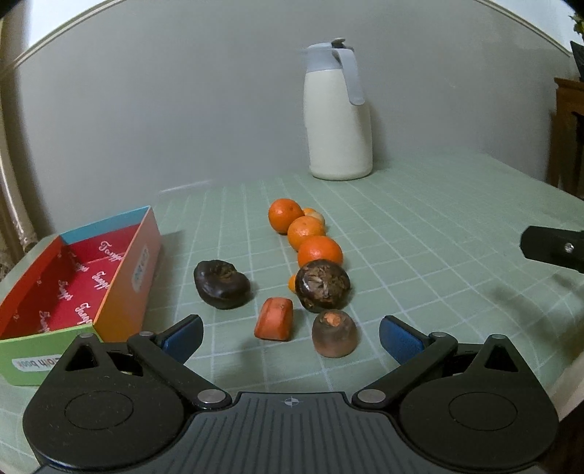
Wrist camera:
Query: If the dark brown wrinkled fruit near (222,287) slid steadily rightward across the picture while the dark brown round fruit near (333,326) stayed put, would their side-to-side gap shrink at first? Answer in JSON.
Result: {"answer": "yes"}
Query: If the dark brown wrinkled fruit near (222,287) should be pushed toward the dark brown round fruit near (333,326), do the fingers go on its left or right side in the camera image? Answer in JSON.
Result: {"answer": "left"}
